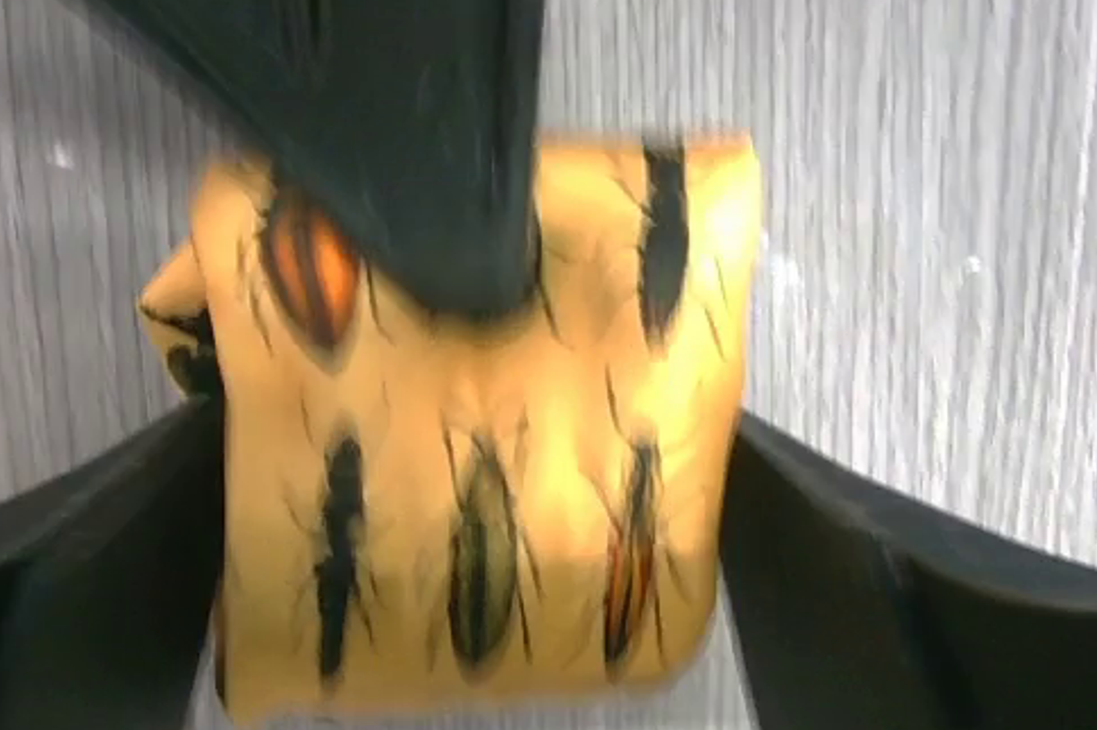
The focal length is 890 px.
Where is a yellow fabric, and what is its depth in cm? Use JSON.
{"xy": [529, 552], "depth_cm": 10.6}
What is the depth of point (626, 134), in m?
0.15
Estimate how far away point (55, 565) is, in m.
0.09
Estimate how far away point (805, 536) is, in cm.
10.5
